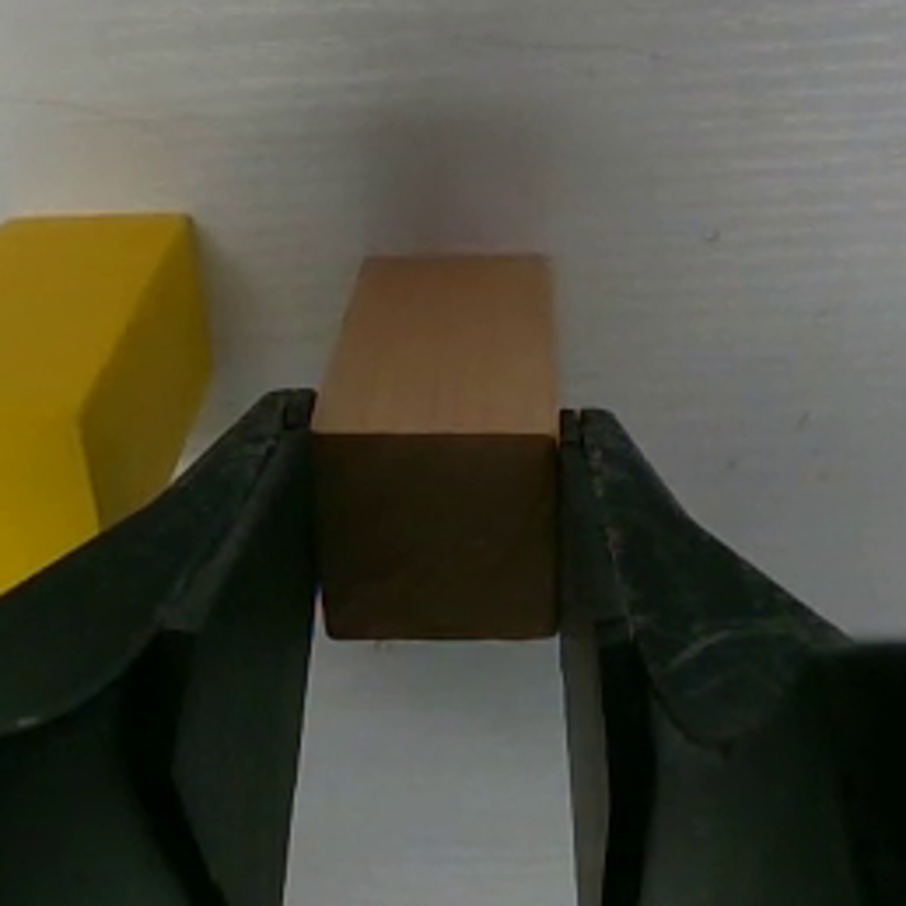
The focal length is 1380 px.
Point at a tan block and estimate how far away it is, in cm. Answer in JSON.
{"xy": [439, 344], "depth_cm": 15.3}
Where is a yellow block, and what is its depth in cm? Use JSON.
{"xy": [22, 411], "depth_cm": 13.3}
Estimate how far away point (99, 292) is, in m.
0.16
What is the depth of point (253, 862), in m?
0.10
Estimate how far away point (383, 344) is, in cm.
15.3
